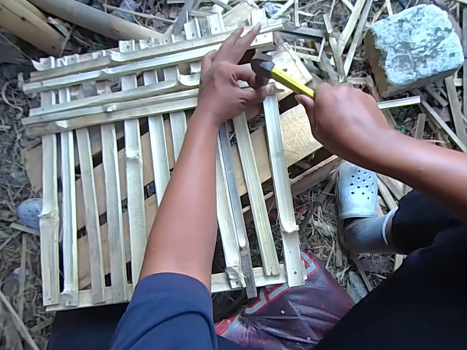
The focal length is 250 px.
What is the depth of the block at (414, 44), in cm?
73.0
